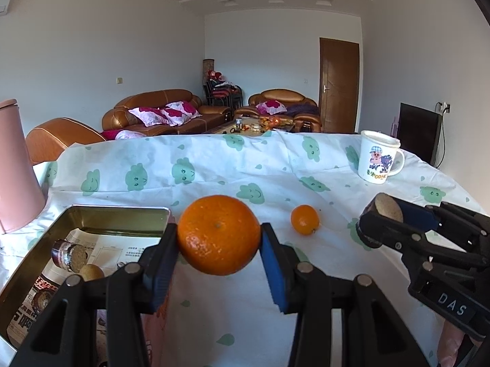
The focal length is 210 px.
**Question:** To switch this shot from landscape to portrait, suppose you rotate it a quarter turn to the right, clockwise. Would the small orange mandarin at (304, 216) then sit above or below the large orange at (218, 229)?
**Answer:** Below.

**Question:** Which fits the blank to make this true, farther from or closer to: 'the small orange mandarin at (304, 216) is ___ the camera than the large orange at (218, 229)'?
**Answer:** Farther from.

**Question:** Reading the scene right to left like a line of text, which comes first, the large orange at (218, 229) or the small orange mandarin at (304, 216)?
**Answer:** The small orange mandarin.

